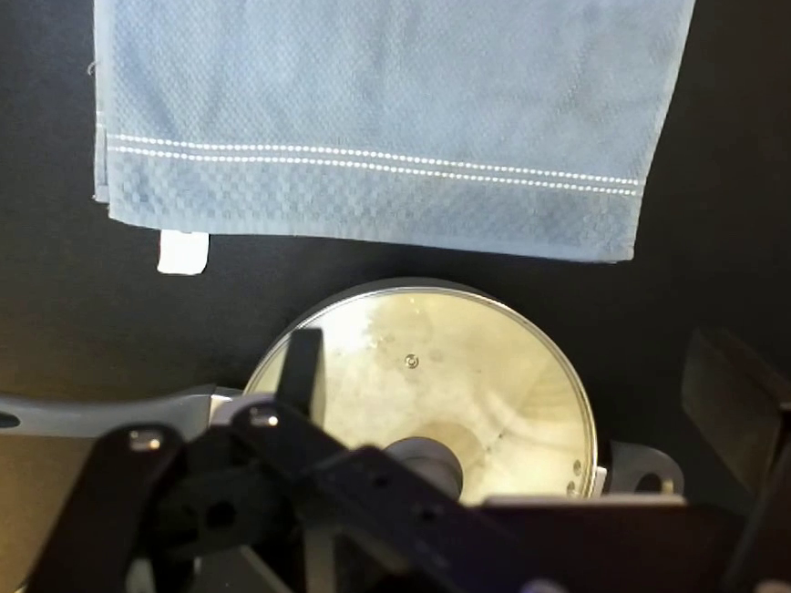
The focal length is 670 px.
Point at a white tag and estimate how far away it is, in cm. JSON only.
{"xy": [182, 251], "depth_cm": 52.4}
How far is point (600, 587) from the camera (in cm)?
8.1
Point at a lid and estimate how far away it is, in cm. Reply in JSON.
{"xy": [488, 400], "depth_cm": 48.7}
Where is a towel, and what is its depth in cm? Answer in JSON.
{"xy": [379, 90], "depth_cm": 50.1}
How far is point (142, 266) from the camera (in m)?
0.528
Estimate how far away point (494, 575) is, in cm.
7.2
